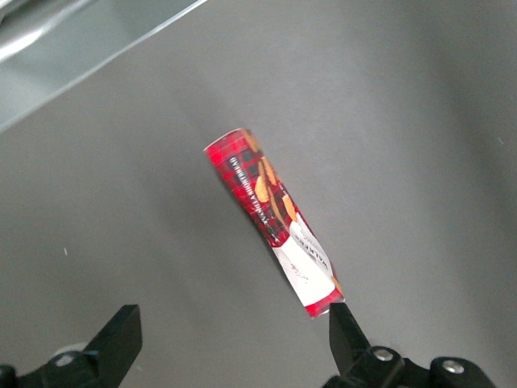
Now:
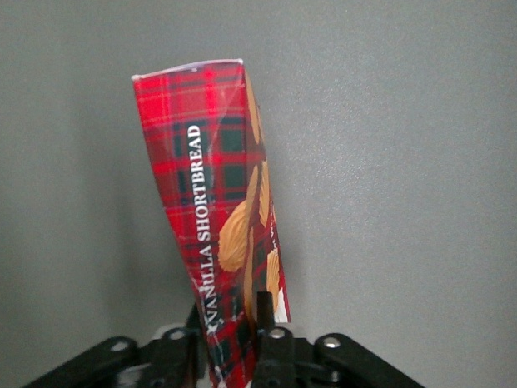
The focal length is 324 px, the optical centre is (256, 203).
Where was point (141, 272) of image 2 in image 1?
[228, 235]
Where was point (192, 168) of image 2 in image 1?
[237, 172]
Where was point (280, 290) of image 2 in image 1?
[297, 213]
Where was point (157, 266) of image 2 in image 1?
[234, 228]
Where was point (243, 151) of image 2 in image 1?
[254, 159]
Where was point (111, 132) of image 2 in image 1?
[185, 173]
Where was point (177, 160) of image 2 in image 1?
[231, 171]
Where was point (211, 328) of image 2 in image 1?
[264, 222]
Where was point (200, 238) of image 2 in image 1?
[249, 194]
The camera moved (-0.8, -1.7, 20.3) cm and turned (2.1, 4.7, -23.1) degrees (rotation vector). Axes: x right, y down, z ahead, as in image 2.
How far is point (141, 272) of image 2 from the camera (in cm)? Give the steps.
Same point in image 1: (228, 235)
Lens distortion: small
With the camera's turn undone = (228, 235) rotated by (-2.1, -4.7, 23.1) degrees = (189, 228)
Shift in x = 189 - 141 = 48 px
Pixels from centre = 189 - 256 = -67 px
Depth = (focal length × move right - pixels from centre × move ahead) / shift = (324 × (-0.8) - (-67) × 20.3) / 48 = (-259.2 - (-1360.1)) / 48 = 1100.9 / 48 = 22.9 cm
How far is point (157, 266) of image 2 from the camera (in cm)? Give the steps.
Same point in image 1: (234, 228)
Lens distortion: small
With the camera's turn undone = (234, 228) rotated by (-2.1, -4.7, 23.1) degrees = (197, 224)
Shift in y = 224 - 266 = -42 px
Pixels from centre = 224 - 203 = 21 px
Depth = (focal length × move down - pixels from centre × move ahead) / shift = (324 × (-1.7) - 21 × 20.3) / (-42) = (-550.8 - 426.3) / (-42) = -977.1 / (-42) = 23.3 cm
